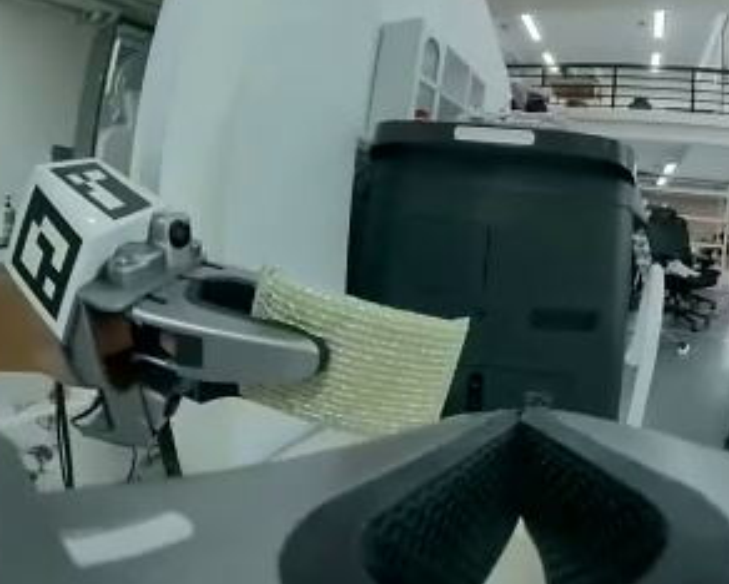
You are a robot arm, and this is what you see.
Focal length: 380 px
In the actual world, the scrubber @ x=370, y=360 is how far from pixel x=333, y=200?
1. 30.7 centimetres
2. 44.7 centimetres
2
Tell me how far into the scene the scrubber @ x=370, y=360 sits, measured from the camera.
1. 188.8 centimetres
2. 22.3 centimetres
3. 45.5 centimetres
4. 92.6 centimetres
2
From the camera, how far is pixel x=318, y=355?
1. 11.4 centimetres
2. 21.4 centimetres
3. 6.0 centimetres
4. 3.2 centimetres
2
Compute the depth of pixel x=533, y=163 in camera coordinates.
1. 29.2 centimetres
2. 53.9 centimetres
2
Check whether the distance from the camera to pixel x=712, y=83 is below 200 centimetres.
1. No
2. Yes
1
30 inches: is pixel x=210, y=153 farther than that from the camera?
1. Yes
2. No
2
